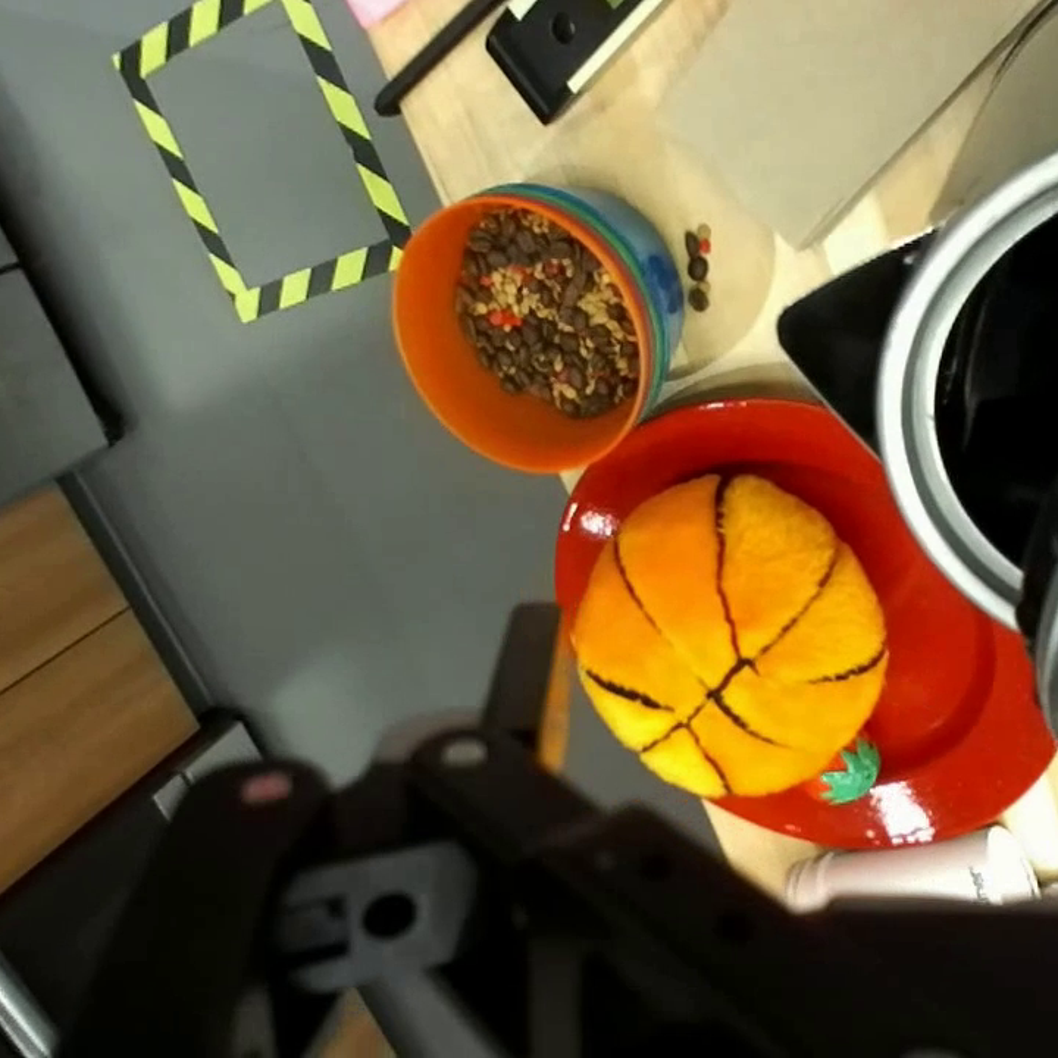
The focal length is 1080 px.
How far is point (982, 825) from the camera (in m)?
0.531
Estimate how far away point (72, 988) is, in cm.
219.4
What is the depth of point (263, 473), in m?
2.187
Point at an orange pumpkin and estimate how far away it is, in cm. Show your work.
Location: (726, 622)
Edges: (617, 535), (848, 743)
Apparent size = √((848 − 617)² + (743 − 535)²) = 311 px
Real size ≈ 13.5 cm
Depth = focal length × real size ÷ apparent size = 1080 × 13.5 ÷ 311 = 46.9 cm
